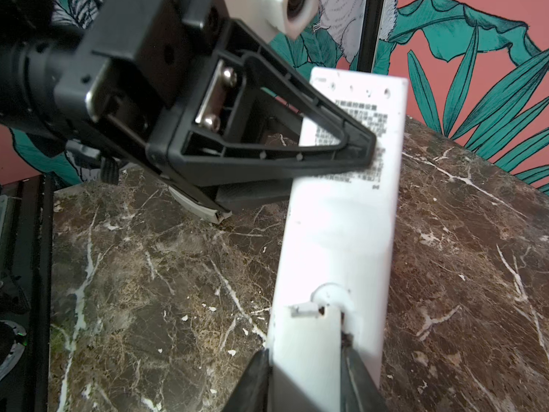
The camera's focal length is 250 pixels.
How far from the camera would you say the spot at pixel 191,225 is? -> 39.1 cm
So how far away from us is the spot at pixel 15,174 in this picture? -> 48.3 cm
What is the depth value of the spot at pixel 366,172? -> 10.8 cm
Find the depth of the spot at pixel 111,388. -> 25.5 cm
